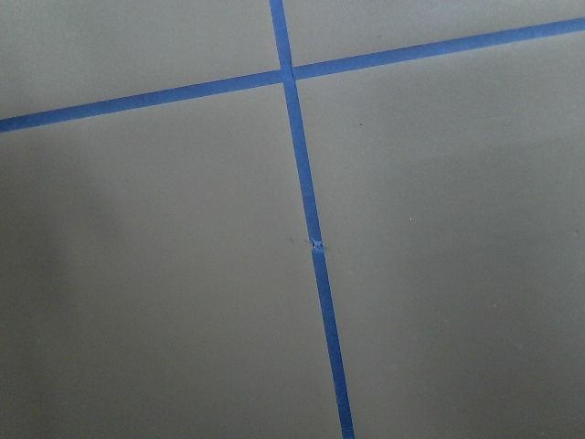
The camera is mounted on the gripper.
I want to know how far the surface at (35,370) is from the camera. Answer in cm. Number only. 34.9
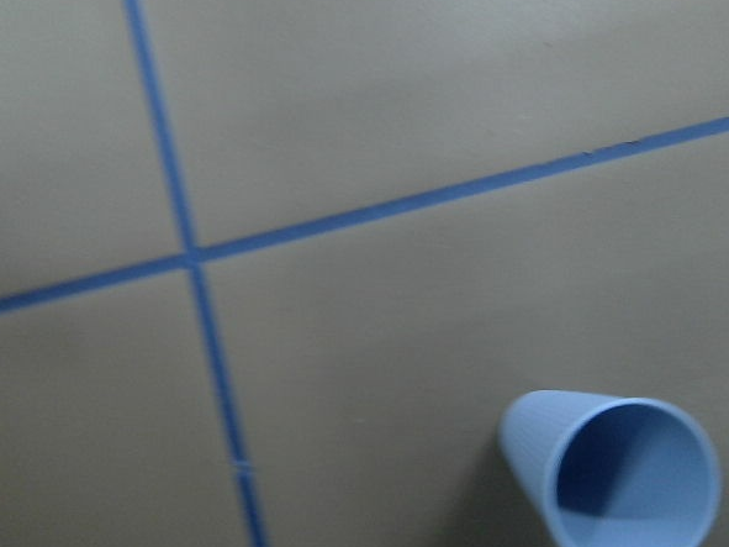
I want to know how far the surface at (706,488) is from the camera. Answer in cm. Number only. 27.6
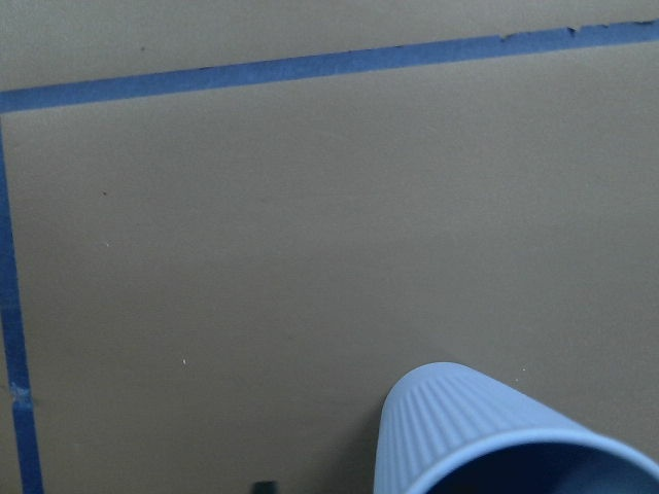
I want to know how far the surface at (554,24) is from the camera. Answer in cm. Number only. 21.3
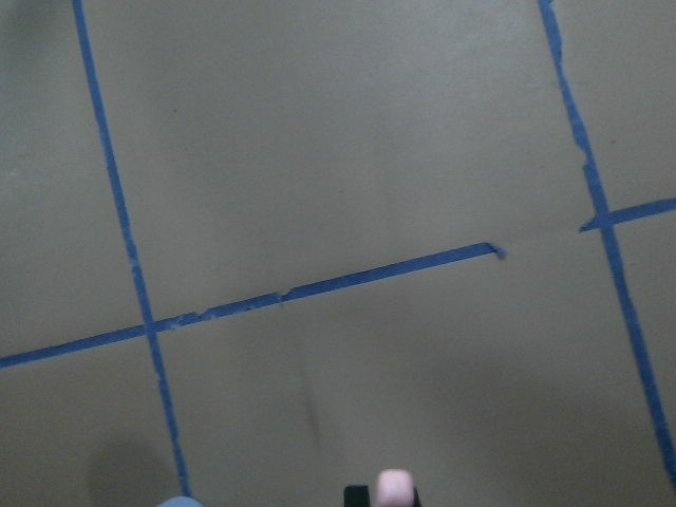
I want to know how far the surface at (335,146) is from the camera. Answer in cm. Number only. 41.7
